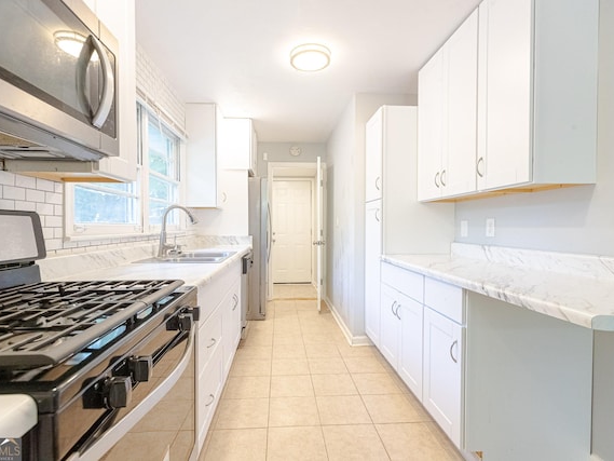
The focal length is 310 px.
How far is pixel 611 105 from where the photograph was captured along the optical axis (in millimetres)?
1331

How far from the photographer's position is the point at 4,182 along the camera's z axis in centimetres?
108

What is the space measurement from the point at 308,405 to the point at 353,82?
2593mm

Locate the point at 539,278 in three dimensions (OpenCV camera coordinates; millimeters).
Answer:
(1031, 212, 1400)

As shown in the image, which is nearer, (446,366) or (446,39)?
(446,366)

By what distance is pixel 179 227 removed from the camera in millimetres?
3104

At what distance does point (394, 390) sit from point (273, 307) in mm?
2405

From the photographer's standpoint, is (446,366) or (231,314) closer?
(446,366)

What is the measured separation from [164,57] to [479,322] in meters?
2.72

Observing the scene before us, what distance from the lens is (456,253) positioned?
2348mm

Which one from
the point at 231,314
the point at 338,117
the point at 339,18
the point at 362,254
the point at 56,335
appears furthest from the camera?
the point at 338,117

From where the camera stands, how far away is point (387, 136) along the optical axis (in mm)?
2474

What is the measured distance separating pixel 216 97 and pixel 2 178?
7.69ft

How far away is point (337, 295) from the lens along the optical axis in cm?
387

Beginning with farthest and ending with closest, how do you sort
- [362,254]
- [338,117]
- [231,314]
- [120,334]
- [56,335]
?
[338,117], [362,254], [231,314], [120,334], [56,335]

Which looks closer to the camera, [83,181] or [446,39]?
[83,181]

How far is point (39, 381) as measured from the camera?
45cm

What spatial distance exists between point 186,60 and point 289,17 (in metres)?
0.98

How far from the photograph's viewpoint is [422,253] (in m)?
2.45

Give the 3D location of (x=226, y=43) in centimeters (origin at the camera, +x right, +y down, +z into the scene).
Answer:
(-57, -131, 215)

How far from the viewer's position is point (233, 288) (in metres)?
2.37

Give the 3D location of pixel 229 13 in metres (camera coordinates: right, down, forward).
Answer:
(-0.47, -1.30, 1.83)

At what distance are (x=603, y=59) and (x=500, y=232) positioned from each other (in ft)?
3.11
